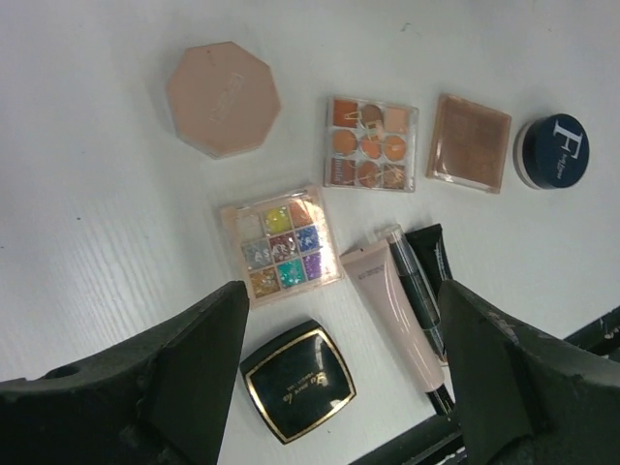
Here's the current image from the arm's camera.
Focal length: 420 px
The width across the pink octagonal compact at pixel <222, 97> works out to 6 cm.
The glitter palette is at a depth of 29 cm.
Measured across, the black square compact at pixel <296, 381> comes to 7 cm.
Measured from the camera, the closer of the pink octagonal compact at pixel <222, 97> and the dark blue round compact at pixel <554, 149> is the pink octagonal compact.
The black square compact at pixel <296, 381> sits 28 cm from the camera.
